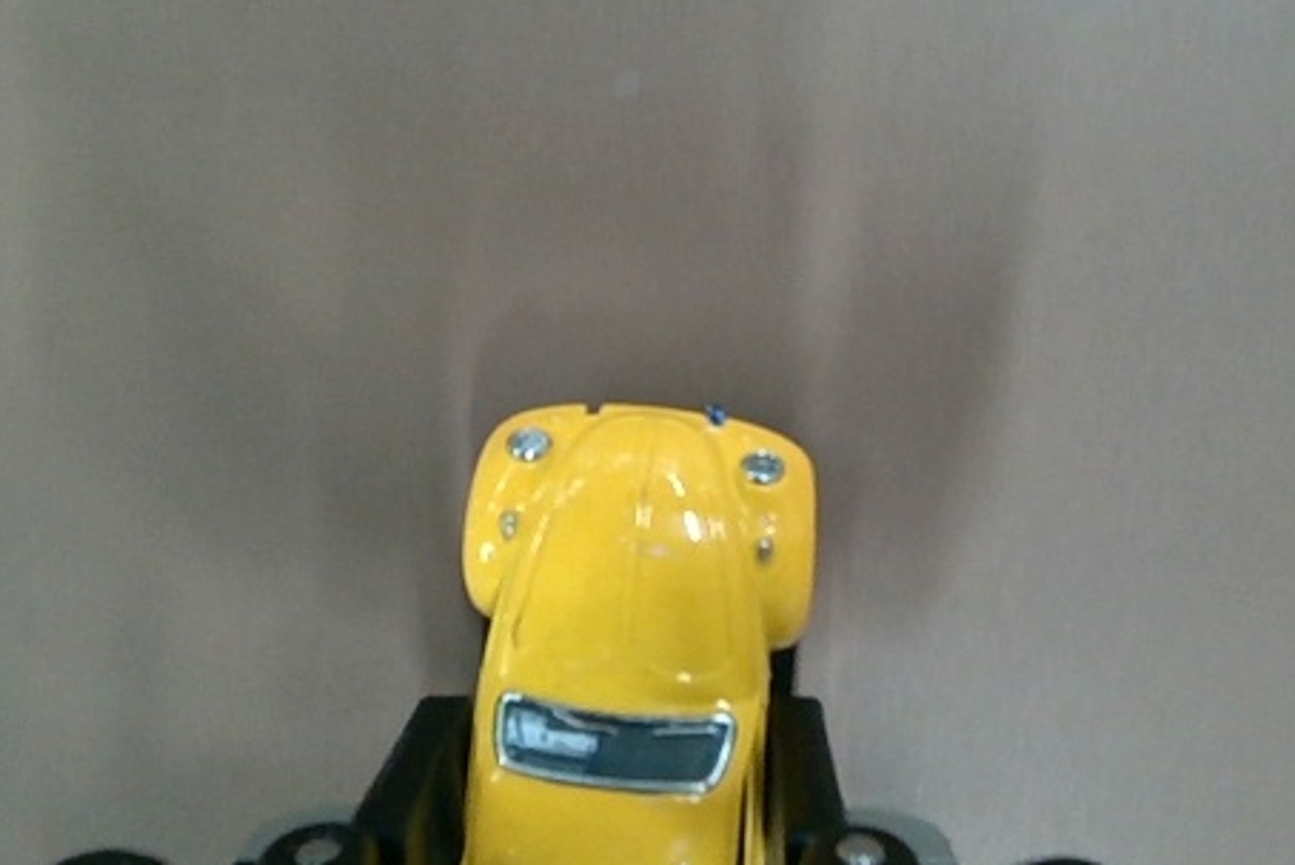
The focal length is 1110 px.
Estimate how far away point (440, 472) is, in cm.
16.3
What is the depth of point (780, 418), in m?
0.158
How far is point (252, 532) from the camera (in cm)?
16.7
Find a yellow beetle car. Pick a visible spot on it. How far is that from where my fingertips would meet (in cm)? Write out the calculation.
Where the fingertips would meet: at (624, 760), depth ≈ 16.4 cm
Yellow beetle car: at (631, 740), depth ≈ 13.7 cm
Ahead = object depth − fingertip depth = 13.7 − 16.4 = -2.7 cm
Right of the fingertips ≈ 0.3 cm
Down from the fingertips ≈ -1.2 cm
Straight-line distance = √(ahead² + right² + down²) = √((-2.7)² + 0.3² + (-1.2)²) = 3.0 cm
